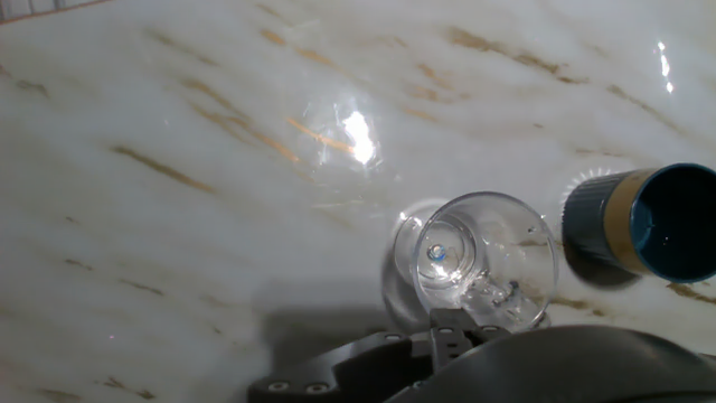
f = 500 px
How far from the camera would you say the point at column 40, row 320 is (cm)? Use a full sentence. The point at column 40, row 320 is at a depth of 41.0 cm.
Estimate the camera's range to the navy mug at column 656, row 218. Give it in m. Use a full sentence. The distance between the lens and the navy mug at column 656, row 218 is 0.442 m.
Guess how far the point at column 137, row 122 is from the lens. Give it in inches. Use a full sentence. The camera sees the point at column 137, row 122 at a depth of 16.4 in.
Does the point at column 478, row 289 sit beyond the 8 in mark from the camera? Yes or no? yes
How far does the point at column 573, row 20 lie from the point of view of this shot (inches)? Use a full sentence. In this image, the depth of the point at column 573, row 20 is roughly 17.7 in.
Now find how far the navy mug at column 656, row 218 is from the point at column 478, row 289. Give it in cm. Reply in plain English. Straight-line distance, the point at column 478, row 289 to the navy mug at column 656, row 218: 16.6 cm.
